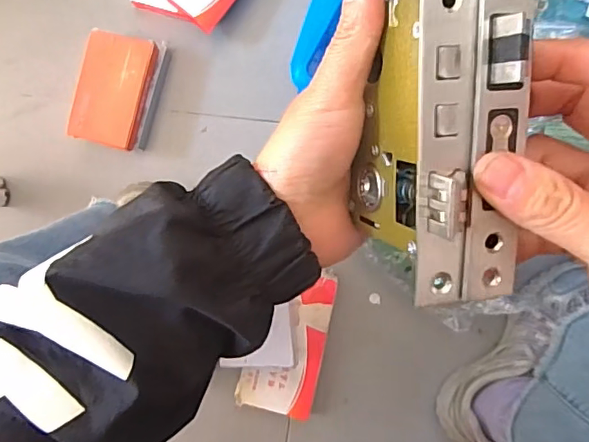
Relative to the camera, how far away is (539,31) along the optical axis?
55.9 centimetres

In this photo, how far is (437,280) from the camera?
196 mm

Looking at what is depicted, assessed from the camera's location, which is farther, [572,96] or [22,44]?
[22,44]

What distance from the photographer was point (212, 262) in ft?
0.63

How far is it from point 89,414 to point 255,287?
0.08 metres

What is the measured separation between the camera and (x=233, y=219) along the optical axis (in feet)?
0.66

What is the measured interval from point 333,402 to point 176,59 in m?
0.47

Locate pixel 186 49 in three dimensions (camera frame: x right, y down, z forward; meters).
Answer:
(-0.138, -0.221, 0.640)

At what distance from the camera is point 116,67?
1.944ft

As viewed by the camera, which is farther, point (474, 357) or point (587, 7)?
point (474, 357)

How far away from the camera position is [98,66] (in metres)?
0.59

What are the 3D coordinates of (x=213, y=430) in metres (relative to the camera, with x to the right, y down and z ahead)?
(-0.104, 0.261, 0.655)

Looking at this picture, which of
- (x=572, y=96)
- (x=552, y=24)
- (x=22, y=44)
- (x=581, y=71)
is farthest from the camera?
(x=22, y=44)

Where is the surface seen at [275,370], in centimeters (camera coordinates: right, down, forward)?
(-2.5, 17.8, 63.6)

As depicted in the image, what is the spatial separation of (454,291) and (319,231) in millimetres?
55

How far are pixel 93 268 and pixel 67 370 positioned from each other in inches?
1.62

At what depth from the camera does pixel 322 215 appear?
0.22m

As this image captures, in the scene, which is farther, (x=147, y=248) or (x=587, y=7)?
(x=587, y=7)

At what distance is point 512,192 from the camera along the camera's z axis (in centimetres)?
18.0

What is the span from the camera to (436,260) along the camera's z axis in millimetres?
192

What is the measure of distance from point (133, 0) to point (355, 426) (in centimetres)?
60.4

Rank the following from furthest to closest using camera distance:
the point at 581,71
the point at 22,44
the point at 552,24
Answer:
the point at 22,44 > the point at 552,24 > the point at 581,71
